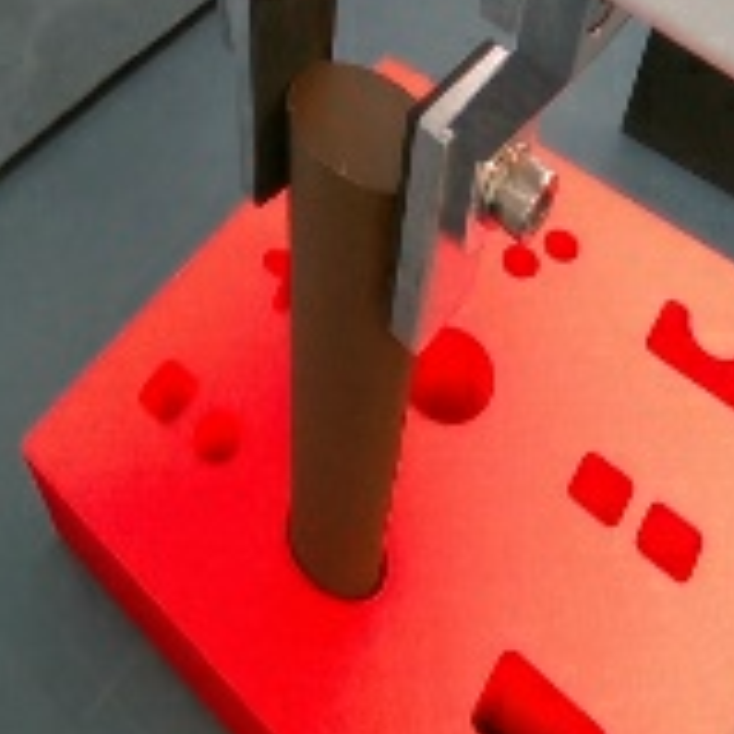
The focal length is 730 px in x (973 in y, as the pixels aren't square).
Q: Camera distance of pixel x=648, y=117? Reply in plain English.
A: About 41.6 cm from the camera.
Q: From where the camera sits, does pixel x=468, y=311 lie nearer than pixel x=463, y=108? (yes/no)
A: no
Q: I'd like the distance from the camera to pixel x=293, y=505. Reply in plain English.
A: The camera is 22.4 cm from pixel x=293, y=505.
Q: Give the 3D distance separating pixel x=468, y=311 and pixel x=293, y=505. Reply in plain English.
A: Estimated: 10.3 cm.
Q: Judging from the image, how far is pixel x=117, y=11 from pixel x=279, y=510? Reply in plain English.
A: The distance is about 29.7 cm.
